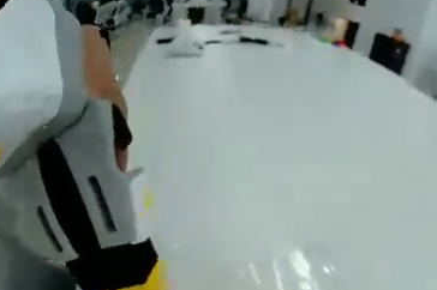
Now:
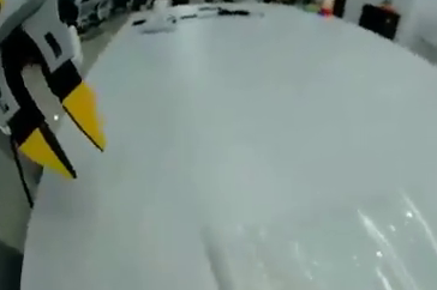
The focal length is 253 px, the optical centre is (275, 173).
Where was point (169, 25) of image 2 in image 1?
[195, 51]
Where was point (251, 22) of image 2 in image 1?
[270, 52]
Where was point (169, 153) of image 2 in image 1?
[209, 188]
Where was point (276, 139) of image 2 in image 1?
[299, 182]
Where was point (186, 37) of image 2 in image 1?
[211, 64]
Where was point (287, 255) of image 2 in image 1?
[309, 280]
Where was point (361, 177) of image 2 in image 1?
[367, 219]
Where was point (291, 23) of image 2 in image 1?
[308, 55]
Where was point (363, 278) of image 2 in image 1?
out of view
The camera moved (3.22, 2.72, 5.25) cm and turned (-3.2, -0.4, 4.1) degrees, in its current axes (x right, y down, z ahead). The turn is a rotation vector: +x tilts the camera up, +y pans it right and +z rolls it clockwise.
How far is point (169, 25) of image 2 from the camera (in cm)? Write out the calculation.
Same point in image 1: (195, 51)
Lens distortion: too large to triangulate
Depth: about 56.8 cm
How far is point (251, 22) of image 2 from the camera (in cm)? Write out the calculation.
Same point in image 1: (270, 52)
Lens distortion: too large to triangulate
Depth: about 63.0 cm
